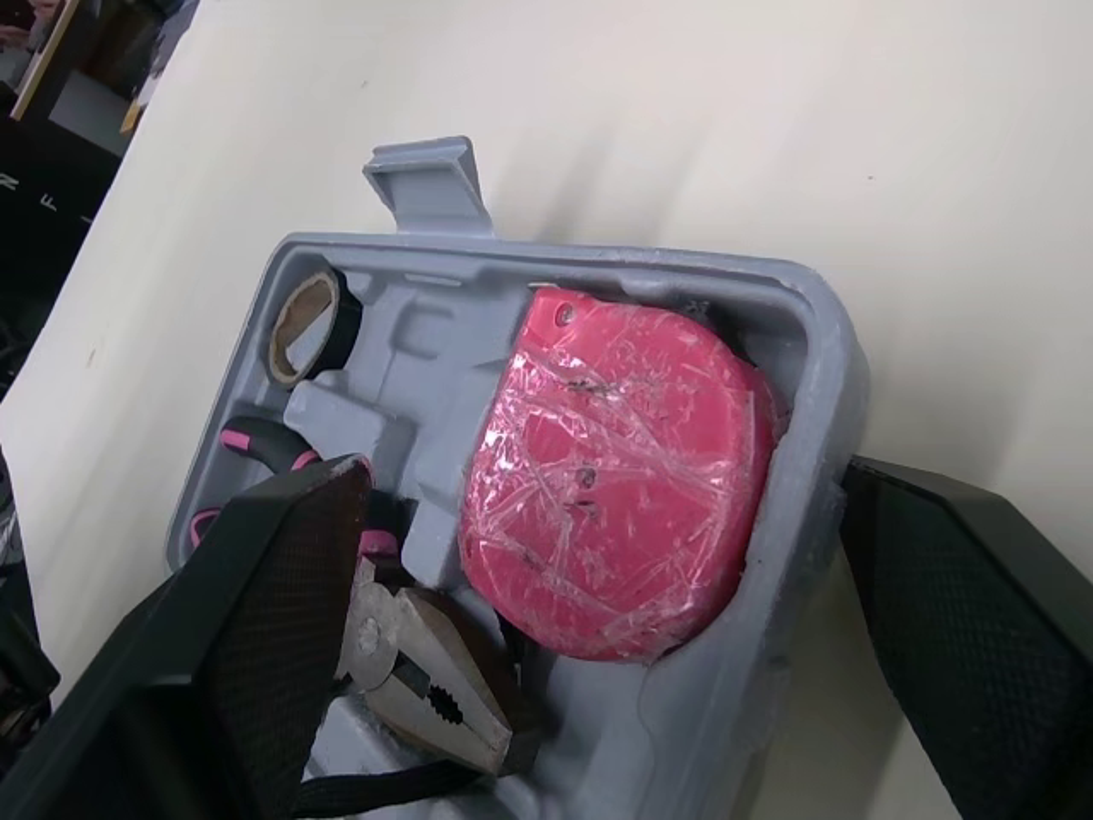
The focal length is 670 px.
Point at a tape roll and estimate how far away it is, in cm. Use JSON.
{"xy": [325, 291], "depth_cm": 20.9}
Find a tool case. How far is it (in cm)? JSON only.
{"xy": [654, 742], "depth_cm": 9.7}
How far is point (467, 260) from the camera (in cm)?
15.1
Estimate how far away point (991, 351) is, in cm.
9.3
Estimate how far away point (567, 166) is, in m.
0.165
